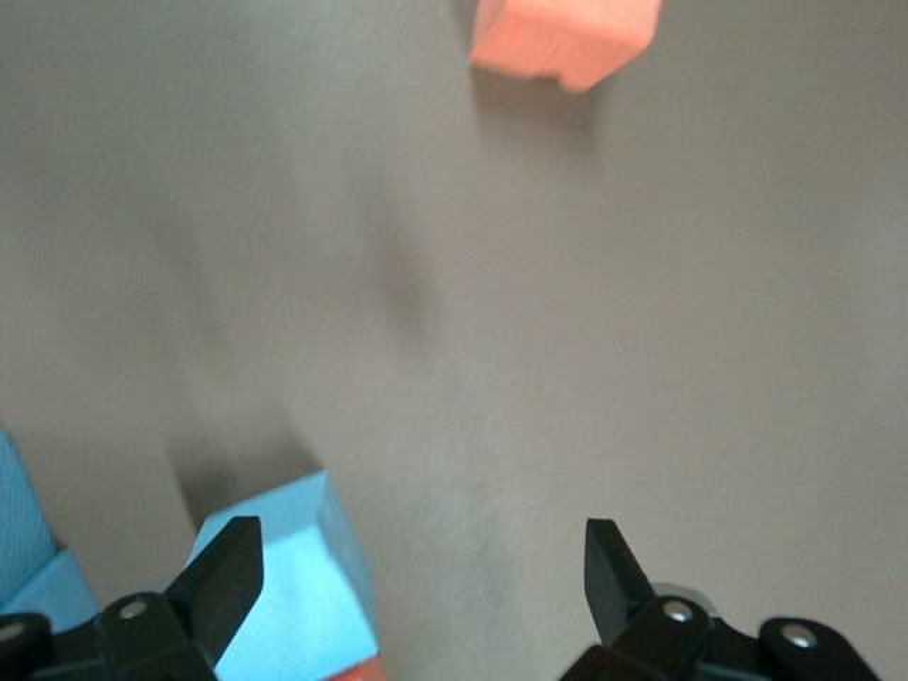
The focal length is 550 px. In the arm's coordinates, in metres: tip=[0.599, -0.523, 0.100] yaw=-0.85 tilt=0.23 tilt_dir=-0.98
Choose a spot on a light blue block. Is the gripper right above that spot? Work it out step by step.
Light blue block: pixel (307, 630)
Where the gripper would land: (388, 449)
Offset right in the picture ≈ -0.039 m
Offset up in the picture ≈ -0.047 m
Picture right, in the arm's axes = (cos(yaw), sin(yaw)) = (cos(-0.85), sin(-0.85)) = (0.660, -0.751)
Picture up, in the arm's axes = (-sin(yaw), cos(yaw)) = (0.751, 0.660)
Move = offset right × picture right + offset up × picture up = -0.039 × (0.660, -0.751) + (-0.047) × (0.751, 0.660) = (-0.061, -0.002) m
New position = tip + move = (0.599, -0.523) + (-0.061, -0.002) = (0.538, -0.525) m
Length of the move = √((-0.061)² + (-0.002)²) = 0.061 m
Lined up (within 0.02 m)? 0.061 ≥ 0.02, so no
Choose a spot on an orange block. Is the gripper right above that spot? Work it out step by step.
Orange block: pixel (572, 41)
Where the gripper would land: (388, 449)
Offset right in the picture ≈ 0.075 m
Offset up in the picture ≈ 0.175 m
Picture right, in the arm's axes = (cos(yaw), sin(yaw)) = (cos(-0.85), sin(-0.85)) = (0.660, -0.751)
Picture up, in the arm's axes = (-sin(yaw), cos(yaw)) = (0.751, 0.660)
Move = offset right × picture right + offset up × picture up = 0.075 × (0.660, -0.751) + 0.175 × (0.751, 0.660) = (0.181, 0.059) m
New position = tip + move = (0.599, -0.523) + (0.181, 0.059) = (0.780, -0.464) m
Length of the move = √(0.181² + 0.059²) = 0.190 m
Lined up (within 0.02 m)? 0.190 ≥ 0.02, so no
